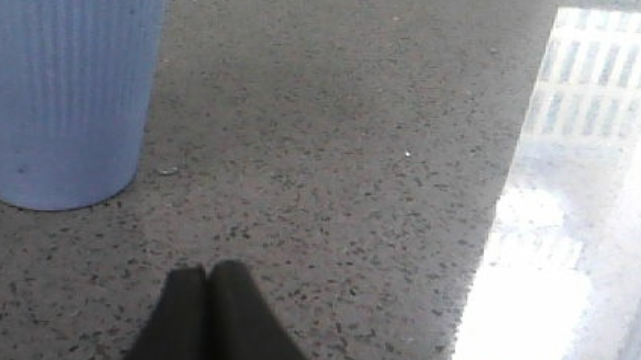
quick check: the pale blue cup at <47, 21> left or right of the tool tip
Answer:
left
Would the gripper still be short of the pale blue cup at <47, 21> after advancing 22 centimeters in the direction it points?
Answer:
nope
